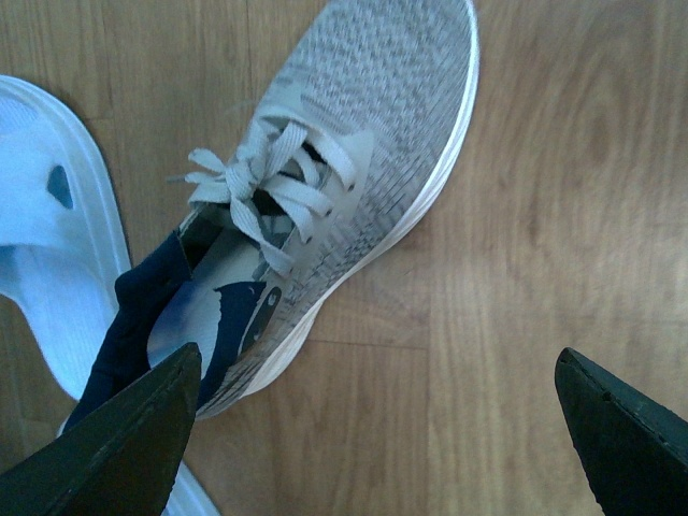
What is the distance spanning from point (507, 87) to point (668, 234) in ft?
0.360

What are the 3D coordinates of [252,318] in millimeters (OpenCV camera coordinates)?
(-35, 21, 161)

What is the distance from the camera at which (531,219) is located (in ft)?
0.751

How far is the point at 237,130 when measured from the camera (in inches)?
10.41

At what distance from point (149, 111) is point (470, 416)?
280mm

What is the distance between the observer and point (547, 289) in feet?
0.761

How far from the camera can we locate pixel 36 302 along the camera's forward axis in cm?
30.7

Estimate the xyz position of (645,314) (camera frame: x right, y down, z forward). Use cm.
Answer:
(15.7, 2.7, 22.1)

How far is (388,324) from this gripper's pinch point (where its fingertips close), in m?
0.161

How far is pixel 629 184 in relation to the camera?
8.43 inches

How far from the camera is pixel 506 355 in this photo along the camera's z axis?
0.798 feet

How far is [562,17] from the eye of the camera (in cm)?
21.0

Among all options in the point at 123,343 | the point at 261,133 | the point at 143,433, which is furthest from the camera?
the point at 123,343

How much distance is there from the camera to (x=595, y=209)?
22.0 centimetres

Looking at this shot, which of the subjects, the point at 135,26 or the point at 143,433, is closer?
the point at 143,433

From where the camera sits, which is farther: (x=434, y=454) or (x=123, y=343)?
(x=434, y=454)

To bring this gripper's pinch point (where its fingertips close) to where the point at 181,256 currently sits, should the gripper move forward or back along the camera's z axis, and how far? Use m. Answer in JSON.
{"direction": "forward", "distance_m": 0.063}

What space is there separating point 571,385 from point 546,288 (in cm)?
15.1

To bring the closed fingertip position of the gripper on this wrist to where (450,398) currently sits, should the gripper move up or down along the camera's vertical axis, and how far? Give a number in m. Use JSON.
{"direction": "down", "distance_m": 0.059}

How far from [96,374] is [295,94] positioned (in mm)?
155

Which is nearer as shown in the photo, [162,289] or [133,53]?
[162,289]

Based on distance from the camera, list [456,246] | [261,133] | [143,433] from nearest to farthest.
[143,433], [261,133], [456,246]

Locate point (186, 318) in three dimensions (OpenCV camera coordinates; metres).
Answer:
(-0.069, 0.024, 0.186)

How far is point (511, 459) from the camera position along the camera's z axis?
252 millimetres

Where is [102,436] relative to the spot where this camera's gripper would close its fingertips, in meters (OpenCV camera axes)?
(-0.046, 0.005, -0.033)

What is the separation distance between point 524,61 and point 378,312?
0.157m

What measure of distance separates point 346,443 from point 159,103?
9.96 inches
